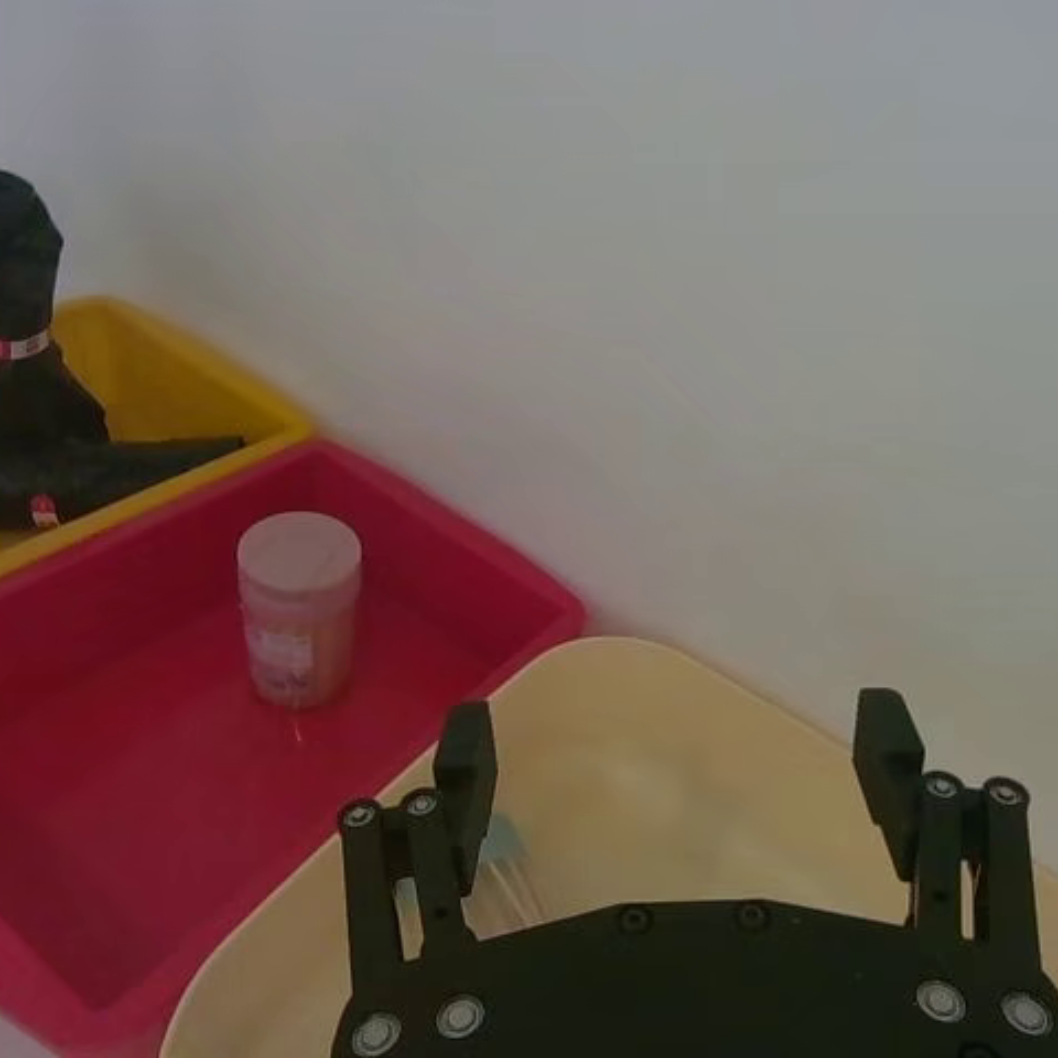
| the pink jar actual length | 0.090 metres |
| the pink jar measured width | 0.044 metres |
